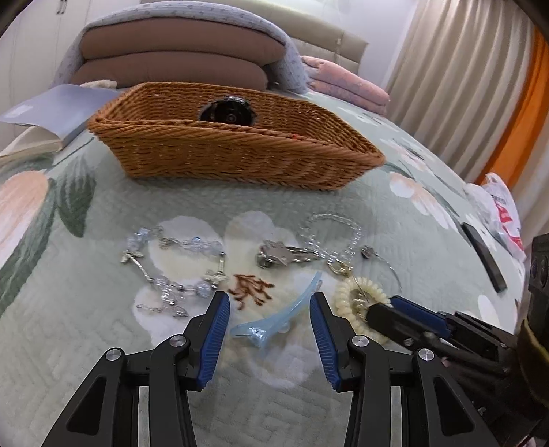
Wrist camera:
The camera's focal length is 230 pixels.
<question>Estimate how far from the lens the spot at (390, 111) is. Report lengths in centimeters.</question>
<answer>around 188.4 centimeters</answer>
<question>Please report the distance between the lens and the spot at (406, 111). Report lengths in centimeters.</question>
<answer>around 168.9 centimeters</answer>
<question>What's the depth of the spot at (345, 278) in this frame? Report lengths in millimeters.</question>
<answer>around 165 millimeters</answer>
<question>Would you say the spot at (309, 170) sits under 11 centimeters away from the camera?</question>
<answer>no</answer>
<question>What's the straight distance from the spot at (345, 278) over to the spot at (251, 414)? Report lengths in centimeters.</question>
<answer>around 11.8 centimeters</answer>
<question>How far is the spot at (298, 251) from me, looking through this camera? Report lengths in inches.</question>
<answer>around 6.7 inches</answer>
